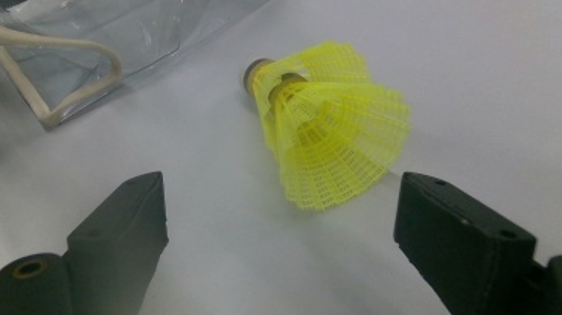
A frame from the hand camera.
The bag at <60, 40> would linger in the frame longest under a pan in which direction, right or left?
Answer:
Left.
Is the part of the bag at <60, 40> lost if only the left half of the frame is kept?
Answer:
No.
